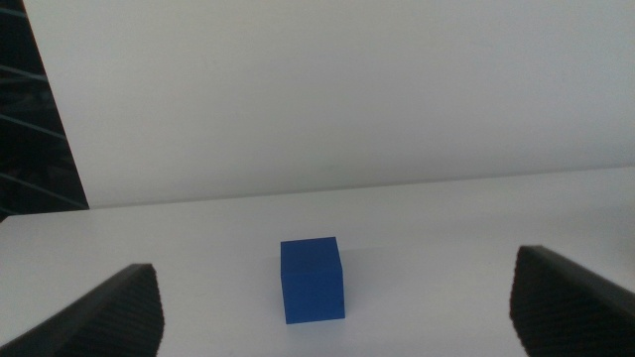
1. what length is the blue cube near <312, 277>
Approximately 0.068 meters.
